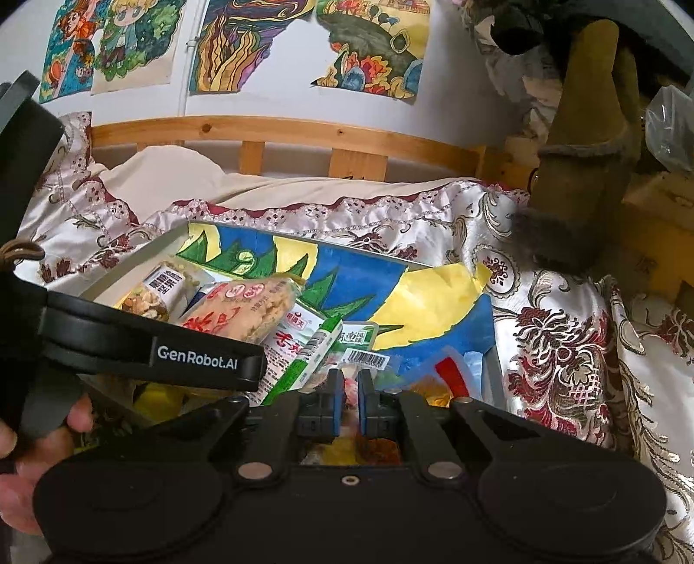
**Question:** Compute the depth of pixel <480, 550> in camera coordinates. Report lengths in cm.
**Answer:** It's 3.5 centimeters away.

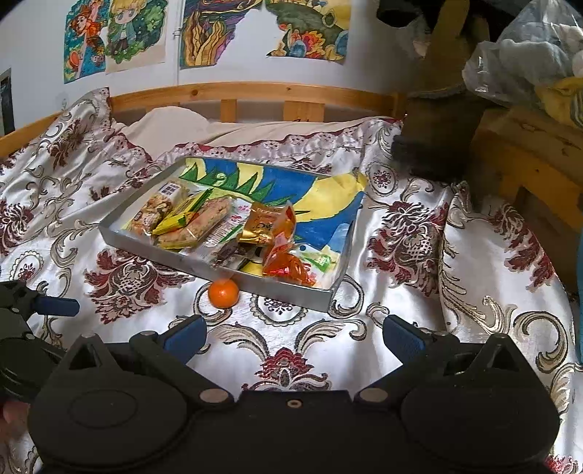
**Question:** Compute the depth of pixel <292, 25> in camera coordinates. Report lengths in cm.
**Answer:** It's 61.5 centimeters away.

